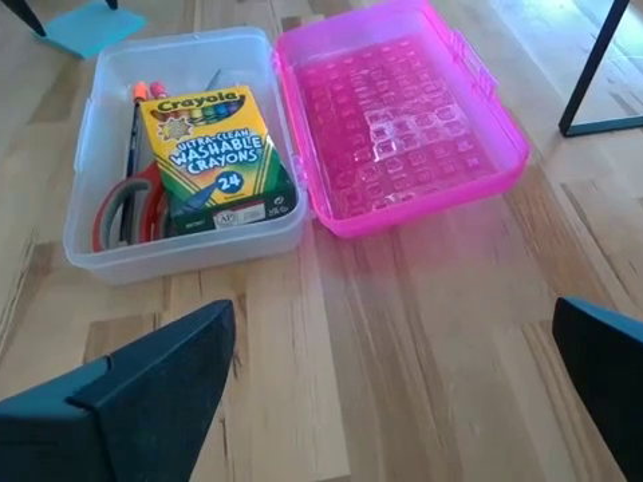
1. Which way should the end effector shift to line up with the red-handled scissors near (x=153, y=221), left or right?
left
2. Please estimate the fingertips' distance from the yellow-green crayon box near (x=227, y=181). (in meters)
0.175
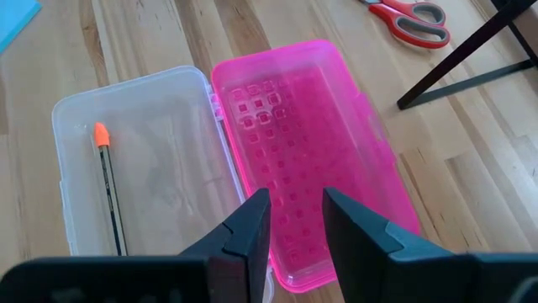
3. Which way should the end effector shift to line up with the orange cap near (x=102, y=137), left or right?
left
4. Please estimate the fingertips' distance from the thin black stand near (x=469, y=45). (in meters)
0.196
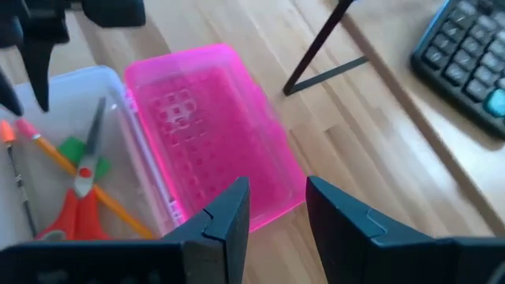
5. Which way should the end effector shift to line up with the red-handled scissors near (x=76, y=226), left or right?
left
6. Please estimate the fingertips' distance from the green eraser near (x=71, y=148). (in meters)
0.248
